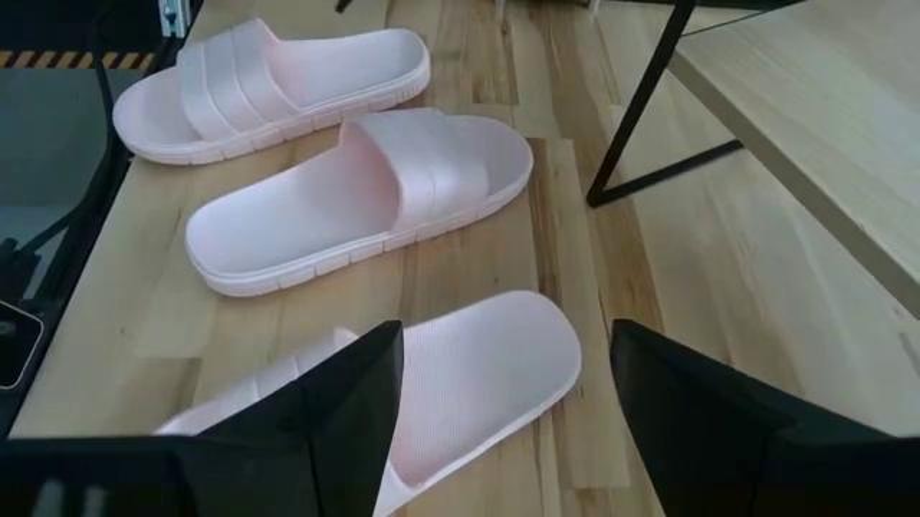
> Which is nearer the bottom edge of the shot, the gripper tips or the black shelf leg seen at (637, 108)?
The gripper tips are nearer the bottom of the shot than the black shelf leg seen at (637, 108).
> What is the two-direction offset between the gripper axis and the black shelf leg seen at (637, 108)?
0.096 meters to the right and 0.043 meters up to line up with the black shelf leg seen at (637, 108).
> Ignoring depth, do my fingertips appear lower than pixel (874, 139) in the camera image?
Yes.
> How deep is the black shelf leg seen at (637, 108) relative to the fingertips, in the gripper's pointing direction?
0.215 meters or so.
